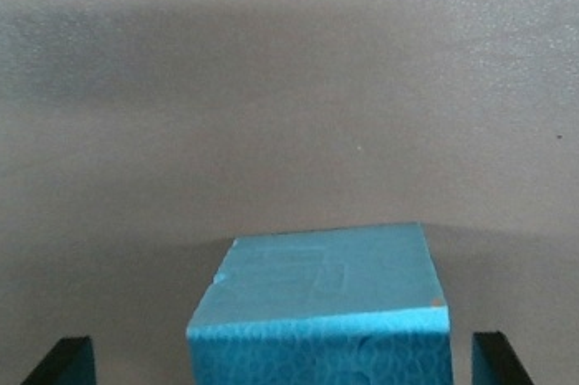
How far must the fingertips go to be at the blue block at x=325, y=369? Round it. around 1 inch
